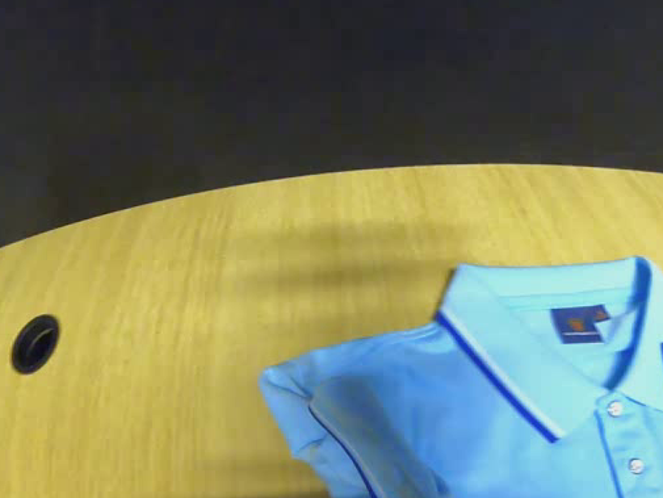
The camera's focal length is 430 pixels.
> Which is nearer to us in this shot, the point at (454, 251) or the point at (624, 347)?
the point at (624, 347)
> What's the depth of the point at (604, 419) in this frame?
~6.7 inches
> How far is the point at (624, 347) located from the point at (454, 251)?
~5.4 inches
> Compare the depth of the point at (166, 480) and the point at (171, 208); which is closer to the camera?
the point at (166, 480)
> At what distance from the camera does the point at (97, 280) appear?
~12.5 inches
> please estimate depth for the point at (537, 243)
~11.2 inches
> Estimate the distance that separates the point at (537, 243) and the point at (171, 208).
~12.0 inches
